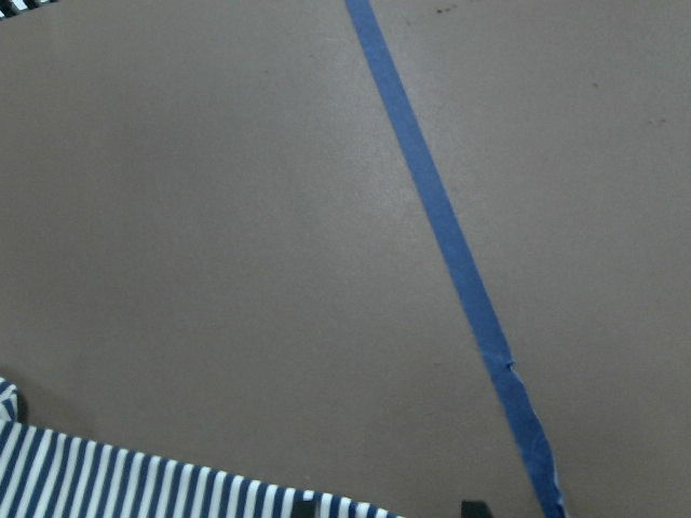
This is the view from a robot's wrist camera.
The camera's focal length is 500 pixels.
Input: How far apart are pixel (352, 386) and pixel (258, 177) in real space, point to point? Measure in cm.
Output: Approx. 9.2 cm.
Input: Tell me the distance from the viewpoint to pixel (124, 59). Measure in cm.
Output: Approx. 22.9 cm.
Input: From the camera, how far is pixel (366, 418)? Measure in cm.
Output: Approx. 17.6 cm.
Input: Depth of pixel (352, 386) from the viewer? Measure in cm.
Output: Approx. 17.9 cm.
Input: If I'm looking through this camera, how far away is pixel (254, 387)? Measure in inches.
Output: Approx. 7.2 in.
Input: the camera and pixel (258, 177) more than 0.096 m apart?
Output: Yes.
